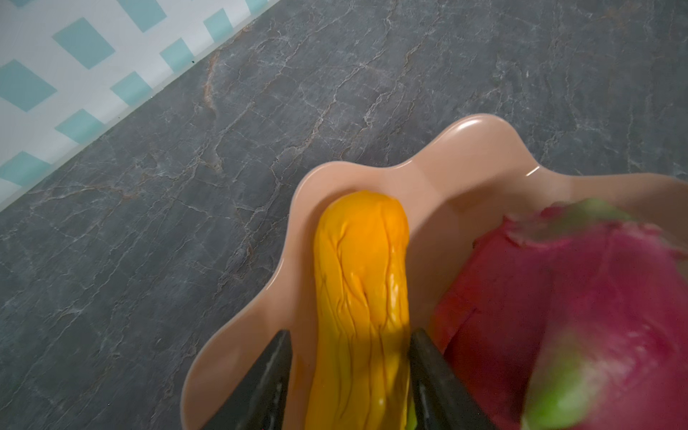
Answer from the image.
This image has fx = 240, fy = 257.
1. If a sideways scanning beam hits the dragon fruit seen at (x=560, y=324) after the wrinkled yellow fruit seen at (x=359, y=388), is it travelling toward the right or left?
right
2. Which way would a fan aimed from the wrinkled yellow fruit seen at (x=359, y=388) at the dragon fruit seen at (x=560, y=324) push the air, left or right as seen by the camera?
right
